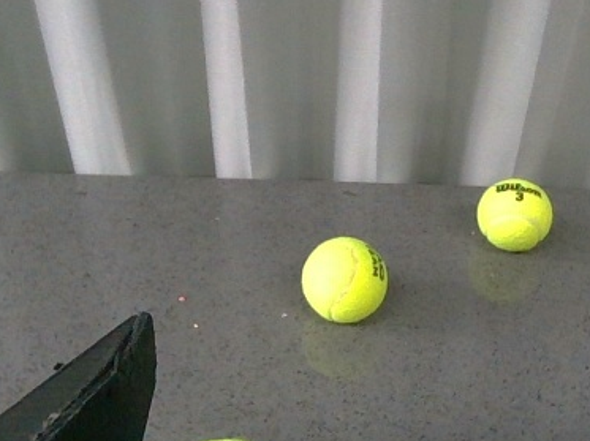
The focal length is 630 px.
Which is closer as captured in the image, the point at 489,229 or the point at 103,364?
the point at 103,364

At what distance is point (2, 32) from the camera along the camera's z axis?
668 millimetres

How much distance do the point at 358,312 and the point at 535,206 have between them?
0.202 metres

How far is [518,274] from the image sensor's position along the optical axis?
56.4cm

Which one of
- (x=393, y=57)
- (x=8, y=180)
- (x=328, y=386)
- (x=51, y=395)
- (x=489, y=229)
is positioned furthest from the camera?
(x=8, y=180)

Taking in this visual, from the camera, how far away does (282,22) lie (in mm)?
633

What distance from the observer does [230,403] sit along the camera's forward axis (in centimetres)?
44.0

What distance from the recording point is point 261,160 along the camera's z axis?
708mm

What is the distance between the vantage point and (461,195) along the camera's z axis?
2.261ft

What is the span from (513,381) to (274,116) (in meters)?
0.375

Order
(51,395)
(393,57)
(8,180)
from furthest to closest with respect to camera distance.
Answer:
(8,180) → (393,57) → (51,395)

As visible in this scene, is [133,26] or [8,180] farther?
[8,180]

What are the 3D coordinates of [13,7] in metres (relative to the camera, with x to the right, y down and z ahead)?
(-0.280, -0.213, 0.649)

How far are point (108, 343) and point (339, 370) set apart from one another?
0.390 m

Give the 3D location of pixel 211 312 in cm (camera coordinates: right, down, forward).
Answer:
(-6.7, 7.4, 52.2)

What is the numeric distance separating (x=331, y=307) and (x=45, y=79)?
1.372 feet

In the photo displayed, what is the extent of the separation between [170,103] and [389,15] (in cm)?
26.0

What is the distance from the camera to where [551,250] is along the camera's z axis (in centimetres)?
59.8

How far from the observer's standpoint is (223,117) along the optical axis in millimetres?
685

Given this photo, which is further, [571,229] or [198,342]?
[571,229]

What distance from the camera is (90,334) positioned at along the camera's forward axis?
1.640 feet

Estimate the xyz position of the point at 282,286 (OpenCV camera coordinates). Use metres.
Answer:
(-0.010, 0.057, 0.550)

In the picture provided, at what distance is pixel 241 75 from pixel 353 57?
0.115 m
